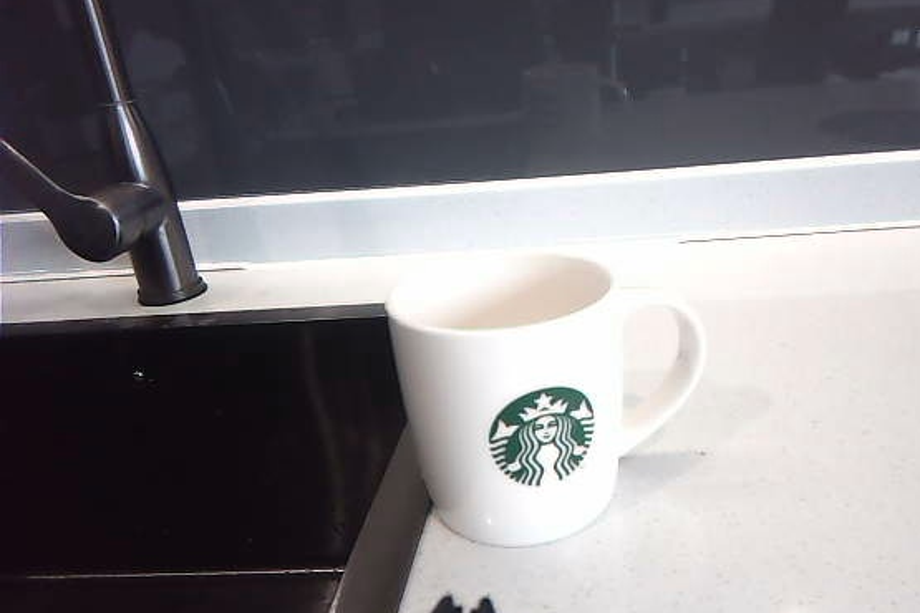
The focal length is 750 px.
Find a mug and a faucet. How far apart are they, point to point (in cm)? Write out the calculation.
Mug: at (506, 340), depth ≈ 23.9 cm
Faucet: at (130, 216), depth ≈ 49.7 cm
Gap across the image ≈ 27.0 cm
Depth gap = 49.7 - 23.9 = 25.8 cm
Total distance = √(gap across the image² + depth gap²) = √(27.0² + 25.8²) = 37.3 cm
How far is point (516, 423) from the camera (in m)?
0.25
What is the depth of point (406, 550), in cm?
27.9
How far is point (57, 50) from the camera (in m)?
0.57
